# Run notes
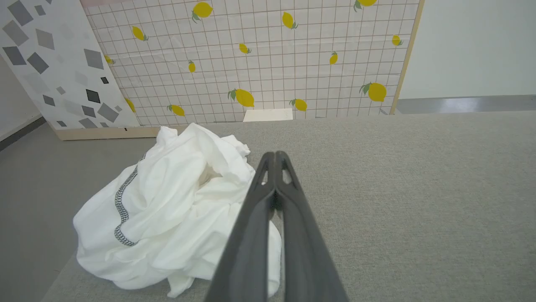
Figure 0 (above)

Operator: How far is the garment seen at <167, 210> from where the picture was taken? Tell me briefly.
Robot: 19.2 centimetres or so.
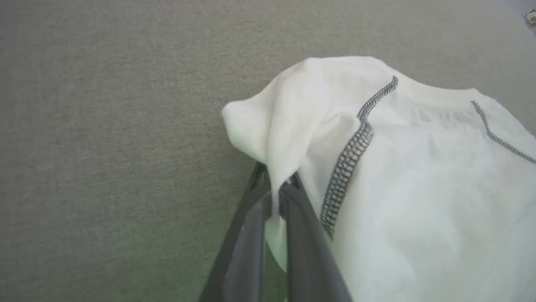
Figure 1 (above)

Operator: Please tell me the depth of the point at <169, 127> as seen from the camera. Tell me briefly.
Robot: 13.0 centimetres from the camera.
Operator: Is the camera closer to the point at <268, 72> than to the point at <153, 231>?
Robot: no
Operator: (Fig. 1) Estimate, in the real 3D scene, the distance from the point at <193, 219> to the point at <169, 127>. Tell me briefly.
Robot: Approximately 5.8 centimetres.
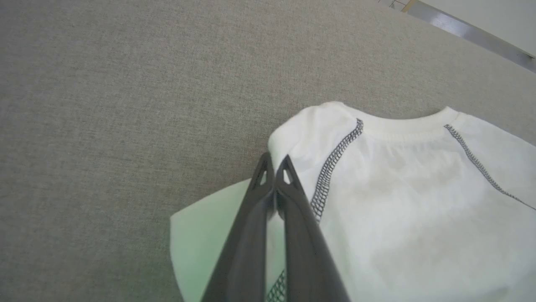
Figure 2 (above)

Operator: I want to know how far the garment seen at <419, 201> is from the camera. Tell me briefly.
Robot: 16.7 centimetres from the camera.
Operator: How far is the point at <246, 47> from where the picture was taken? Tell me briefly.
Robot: I'd estimate 18.3 centimetres.
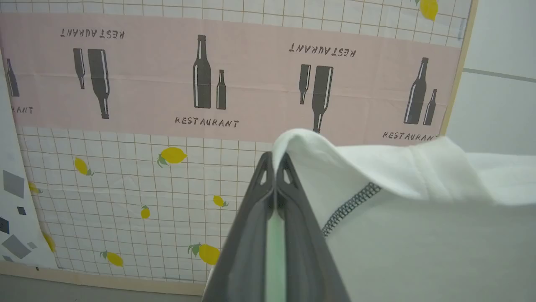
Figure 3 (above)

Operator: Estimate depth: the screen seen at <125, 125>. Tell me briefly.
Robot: That's 55.7 centimetres.
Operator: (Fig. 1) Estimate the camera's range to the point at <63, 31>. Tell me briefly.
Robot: Roughly 13.5 centimetres from the viewpoint.
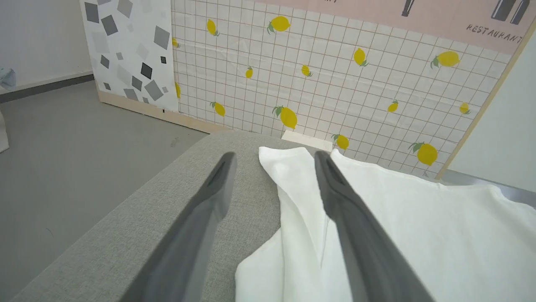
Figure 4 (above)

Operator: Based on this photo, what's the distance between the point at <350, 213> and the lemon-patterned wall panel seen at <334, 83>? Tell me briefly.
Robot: Looks like 79.6 centimetres.
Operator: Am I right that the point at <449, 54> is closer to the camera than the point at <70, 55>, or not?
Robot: yes
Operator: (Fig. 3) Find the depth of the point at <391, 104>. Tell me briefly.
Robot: 56.1 centimetres or so.
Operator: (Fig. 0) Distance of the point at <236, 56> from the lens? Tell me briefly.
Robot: I'd say 82.9 centimetres.
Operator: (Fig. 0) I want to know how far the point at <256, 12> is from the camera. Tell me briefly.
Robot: It's about 73.5 centimetres away.
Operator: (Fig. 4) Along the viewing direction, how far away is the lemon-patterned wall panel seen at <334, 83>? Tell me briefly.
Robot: Somewhere near 79.3 centimetres.
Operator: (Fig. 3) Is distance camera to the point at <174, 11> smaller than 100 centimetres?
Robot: yes
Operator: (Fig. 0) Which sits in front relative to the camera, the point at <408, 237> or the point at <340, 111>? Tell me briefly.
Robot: The nearer one is the point at <408, 237>.
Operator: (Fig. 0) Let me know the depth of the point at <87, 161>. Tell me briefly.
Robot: The camera is 100.8 centimetres from the point at <87, 161>.
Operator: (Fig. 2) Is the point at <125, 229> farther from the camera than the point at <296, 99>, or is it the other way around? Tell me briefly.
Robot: I think the point at <296, 99>.
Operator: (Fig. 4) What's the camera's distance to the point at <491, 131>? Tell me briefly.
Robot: 86.0 centimetres from the camera.
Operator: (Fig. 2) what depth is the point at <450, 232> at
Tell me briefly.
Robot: The depth is 16.5 centimetres.
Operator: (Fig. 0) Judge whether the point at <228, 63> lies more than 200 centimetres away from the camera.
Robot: no
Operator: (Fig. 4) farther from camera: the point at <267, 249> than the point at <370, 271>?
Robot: yes
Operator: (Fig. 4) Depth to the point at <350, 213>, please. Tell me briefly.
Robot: 7.6 centimetres, roughly.
